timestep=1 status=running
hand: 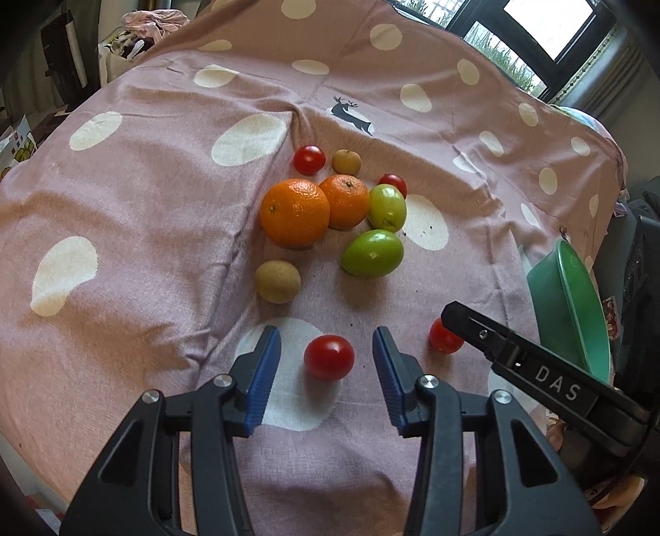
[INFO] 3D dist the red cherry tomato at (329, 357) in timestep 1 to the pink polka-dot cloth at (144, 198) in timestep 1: 16.9 cm.
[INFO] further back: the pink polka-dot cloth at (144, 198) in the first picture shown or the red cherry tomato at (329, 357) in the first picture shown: The pink polka-dot cloth.
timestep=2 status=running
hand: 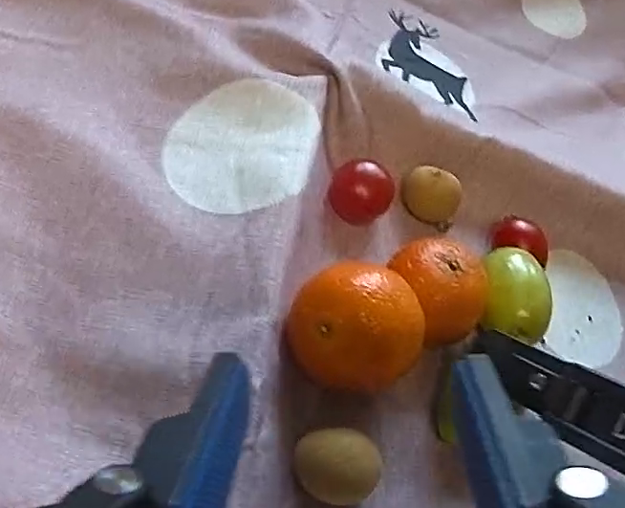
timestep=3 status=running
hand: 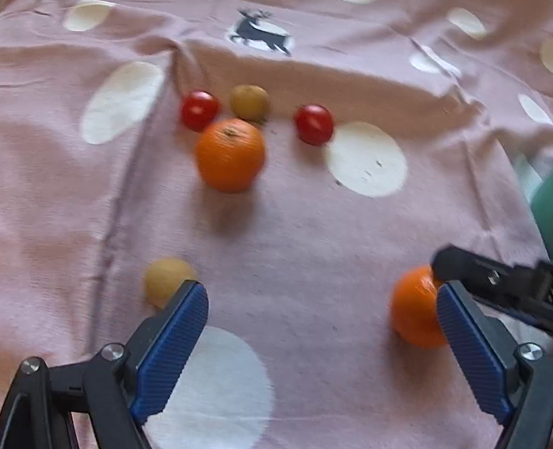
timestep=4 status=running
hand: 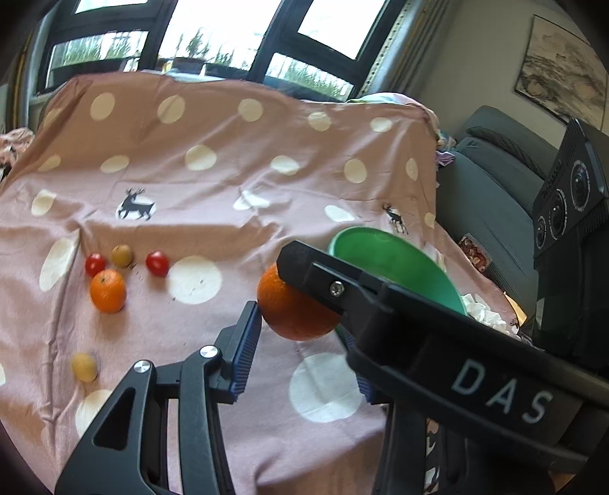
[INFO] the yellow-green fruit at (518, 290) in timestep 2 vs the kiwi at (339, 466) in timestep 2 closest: The kiwi.
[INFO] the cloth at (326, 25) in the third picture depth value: 31.1 cm.
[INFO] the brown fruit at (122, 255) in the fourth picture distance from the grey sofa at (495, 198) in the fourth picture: 99.8 cm.
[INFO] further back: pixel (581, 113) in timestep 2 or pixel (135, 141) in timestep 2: Pixel (581, 113) in timestep 2.
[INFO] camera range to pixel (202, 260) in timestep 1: 11.9 cm.
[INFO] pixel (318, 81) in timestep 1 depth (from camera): 31.5 cm.
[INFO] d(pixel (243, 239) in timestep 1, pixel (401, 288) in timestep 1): 12.0 cm.
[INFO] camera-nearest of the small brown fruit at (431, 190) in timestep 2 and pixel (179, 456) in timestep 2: Pixel (179, 456) in timestep 2.
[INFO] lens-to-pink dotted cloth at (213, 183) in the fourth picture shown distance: 39.4 cm.
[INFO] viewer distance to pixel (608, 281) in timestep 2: 29.1 cm.
